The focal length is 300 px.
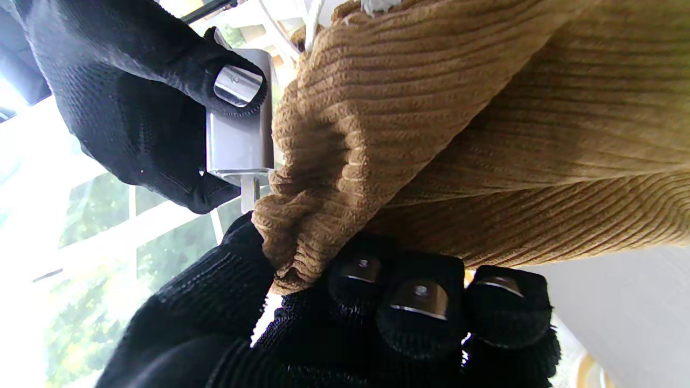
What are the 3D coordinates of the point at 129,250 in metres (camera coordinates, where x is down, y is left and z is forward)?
(0.087, 0.406, 0.574)

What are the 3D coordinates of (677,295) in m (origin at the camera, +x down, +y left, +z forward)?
(0.071, -0.272, 0.229)

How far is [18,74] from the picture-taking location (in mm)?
2556

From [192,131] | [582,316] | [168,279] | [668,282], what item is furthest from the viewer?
[168,279]

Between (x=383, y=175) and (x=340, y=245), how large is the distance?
0.030 metres

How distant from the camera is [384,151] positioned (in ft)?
0.301

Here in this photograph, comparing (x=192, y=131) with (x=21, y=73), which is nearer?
(x=192, y=131)

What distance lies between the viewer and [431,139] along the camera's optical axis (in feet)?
0.296

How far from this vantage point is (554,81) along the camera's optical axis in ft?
0.288

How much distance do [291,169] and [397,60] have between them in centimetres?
4.8

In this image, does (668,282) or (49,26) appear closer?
(49,26)

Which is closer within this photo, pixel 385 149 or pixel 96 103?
pixel 385 149

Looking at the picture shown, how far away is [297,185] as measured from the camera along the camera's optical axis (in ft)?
0.348

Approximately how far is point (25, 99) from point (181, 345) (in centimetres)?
396.3

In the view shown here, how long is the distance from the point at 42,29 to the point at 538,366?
0.707ft

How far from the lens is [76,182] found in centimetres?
72.9

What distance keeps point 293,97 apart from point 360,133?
0.024m

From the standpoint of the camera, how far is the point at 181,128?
0.167 meters

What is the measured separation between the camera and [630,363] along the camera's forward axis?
1.025ft

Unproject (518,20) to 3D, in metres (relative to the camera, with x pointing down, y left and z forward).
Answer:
(-0.055, -0.054, 0.087)

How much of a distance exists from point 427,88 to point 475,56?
17 millimetres

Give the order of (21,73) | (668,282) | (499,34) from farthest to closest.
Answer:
(21,73)
(668,282)
(499,34)

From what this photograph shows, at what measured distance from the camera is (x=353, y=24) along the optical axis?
88mm
